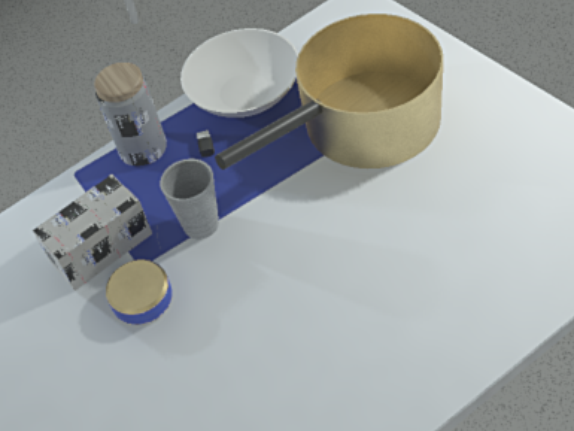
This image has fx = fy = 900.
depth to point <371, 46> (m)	1.36
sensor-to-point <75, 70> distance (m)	2.80
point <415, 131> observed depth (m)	1.25
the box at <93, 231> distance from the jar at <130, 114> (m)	0.18
